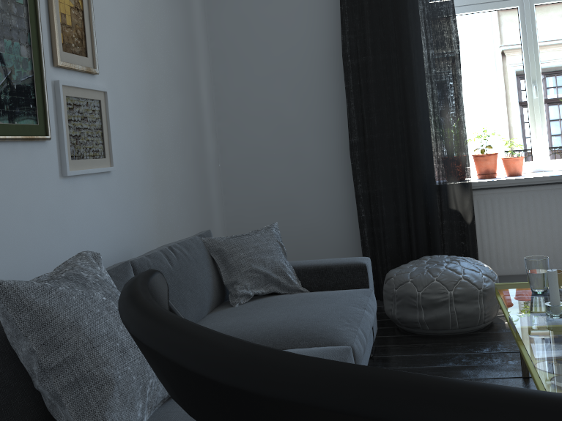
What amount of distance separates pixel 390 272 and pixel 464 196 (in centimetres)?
82

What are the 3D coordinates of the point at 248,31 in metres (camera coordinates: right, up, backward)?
(-0.24, 1.30, -4.62)

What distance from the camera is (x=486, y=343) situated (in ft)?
11.2

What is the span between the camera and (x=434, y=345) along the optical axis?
11.3 feet

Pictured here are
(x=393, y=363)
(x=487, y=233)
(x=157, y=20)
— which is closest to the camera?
(x=393, y=363)

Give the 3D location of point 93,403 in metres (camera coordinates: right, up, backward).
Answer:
(-0.45, -0.46, -1.63)

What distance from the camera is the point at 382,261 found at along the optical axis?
4383 mm

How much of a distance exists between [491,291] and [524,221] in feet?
3.26

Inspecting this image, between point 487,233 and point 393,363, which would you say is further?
point 487,233

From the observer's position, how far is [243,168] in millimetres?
4732

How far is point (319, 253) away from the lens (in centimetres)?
468

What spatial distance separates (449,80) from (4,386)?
3.36m

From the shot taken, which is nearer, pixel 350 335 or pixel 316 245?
pixel 350 335

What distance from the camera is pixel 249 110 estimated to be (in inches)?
184

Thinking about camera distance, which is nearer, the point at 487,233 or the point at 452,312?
the point at 452,312

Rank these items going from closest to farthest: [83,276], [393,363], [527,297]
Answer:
[83,276], [393,363], [527,297]

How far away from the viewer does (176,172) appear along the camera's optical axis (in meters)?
3.96

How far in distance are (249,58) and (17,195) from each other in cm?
255

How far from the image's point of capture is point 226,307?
3.15m

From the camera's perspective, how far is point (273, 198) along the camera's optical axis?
4.71 meters

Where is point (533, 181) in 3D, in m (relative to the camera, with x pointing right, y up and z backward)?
(1.69, 0.19, -4.26)

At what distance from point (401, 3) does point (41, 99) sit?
8.53 ft

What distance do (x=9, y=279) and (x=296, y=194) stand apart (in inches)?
101
